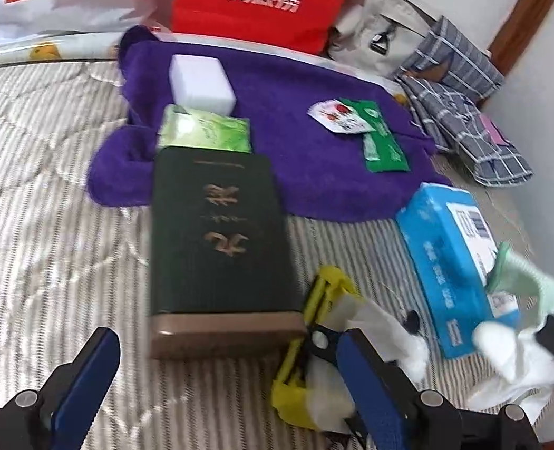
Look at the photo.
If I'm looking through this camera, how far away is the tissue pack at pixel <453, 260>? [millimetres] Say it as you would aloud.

Two hundred fifty-one millimetres.

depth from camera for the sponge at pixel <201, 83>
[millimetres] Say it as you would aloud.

Two hundred eighty-five millimetres.

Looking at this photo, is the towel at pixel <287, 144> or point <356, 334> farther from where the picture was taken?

The towel at pixel <287, 144>.

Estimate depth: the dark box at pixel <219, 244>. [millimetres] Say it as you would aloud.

One hundred sixty-four millimetres.

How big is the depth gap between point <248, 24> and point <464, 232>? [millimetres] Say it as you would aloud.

One hundred twenty-four millimetres.

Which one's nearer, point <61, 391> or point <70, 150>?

Point <61, 391>.

